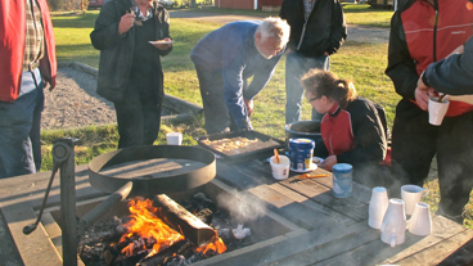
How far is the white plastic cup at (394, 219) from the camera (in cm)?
195.7
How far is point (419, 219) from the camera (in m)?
2.053
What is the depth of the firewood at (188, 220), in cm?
250.2
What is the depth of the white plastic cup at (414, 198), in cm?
222.3
